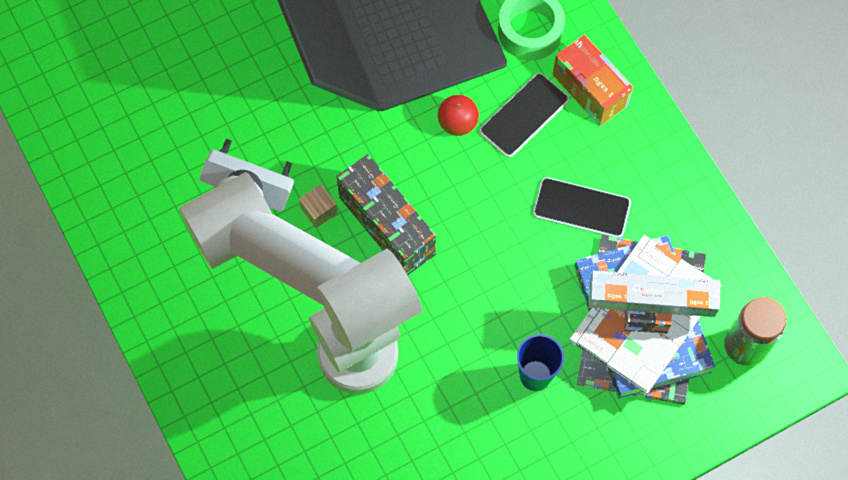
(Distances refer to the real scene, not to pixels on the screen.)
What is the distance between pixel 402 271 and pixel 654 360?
1.884 ft

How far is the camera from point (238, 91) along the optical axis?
2.643 metres

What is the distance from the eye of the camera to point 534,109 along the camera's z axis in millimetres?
2623

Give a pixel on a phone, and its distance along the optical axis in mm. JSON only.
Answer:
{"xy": [582, 207], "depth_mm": 2564}

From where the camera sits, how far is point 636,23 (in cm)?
348.5

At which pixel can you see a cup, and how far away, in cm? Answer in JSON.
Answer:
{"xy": [539, 361], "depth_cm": 247.7}

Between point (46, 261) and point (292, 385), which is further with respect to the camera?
point (46, 261)

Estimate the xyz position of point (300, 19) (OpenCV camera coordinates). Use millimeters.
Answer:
(-194, -346, 2509)

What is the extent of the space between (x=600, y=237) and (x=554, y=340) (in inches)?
9.67

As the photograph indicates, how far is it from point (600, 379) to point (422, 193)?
16.41 inches

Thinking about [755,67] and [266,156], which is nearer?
[266,156]

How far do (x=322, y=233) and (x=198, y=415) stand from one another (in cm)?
35.0

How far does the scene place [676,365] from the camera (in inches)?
95.74

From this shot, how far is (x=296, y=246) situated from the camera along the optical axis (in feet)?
6.783

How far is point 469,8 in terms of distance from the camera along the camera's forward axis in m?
2.683

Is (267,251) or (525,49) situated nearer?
(267,251)

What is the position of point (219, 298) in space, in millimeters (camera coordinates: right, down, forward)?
(-322, 92, 2519)

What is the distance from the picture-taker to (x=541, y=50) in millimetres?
2633

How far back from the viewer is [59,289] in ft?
10.741
